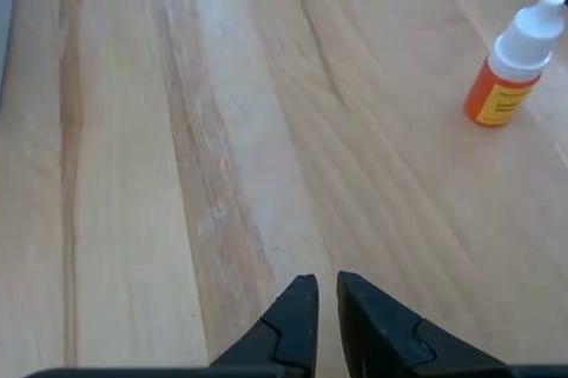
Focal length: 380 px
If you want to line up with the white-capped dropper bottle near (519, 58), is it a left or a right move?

Right

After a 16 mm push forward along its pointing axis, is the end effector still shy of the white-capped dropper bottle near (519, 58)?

Yes

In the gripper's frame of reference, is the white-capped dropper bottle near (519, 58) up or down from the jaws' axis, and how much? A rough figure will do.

Up by 61 mm

